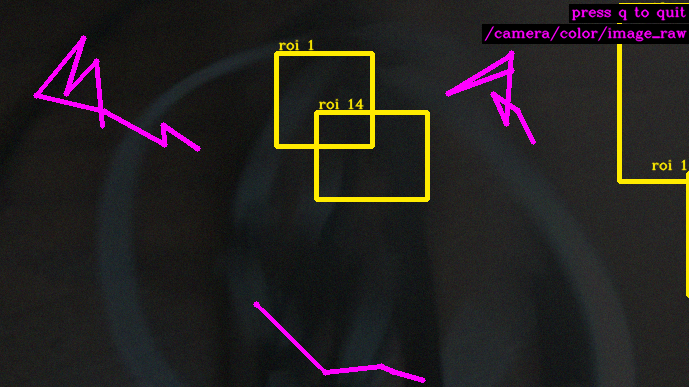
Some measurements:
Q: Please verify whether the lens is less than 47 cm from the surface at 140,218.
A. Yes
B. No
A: A.
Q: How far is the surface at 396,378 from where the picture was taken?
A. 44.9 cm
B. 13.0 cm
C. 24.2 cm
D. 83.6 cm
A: C.
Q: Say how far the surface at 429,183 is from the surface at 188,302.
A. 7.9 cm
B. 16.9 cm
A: A.
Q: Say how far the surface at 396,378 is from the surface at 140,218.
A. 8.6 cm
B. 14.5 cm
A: A.
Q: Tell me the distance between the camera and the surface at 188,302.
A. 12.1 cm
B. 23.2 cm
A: B.
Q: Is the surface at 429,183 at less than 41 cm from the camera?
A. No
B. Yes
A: B.
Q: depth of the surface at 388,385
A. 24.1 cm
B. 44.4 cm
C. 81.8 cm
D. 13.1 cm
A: A.
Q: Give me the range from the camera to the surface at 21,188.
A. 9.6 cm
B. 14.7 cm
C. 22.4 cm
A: C.
